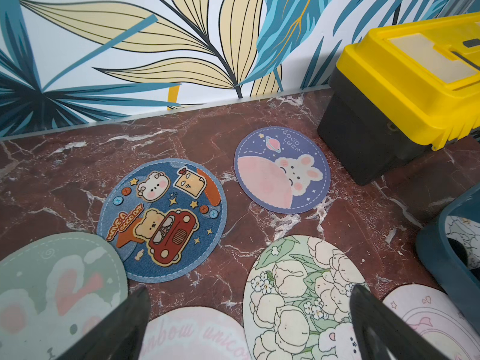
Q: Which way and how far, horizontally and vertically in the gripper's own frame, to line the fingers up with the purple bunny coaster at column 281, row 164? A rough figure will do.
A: It's 6 centimeters right and 6 centimeters down.
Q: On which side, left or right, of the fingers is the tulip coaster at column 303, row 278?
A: Right, that's it.
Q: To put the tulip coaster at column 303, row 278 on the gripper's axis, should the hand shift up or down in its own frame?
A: Shift down.
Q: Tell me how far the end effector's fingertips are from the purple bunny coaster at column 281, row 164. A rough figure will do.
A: 29 centimeters.
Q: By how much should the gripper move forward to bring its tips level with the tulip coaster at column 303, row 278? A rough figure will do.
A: Approx. 13 centimeters.
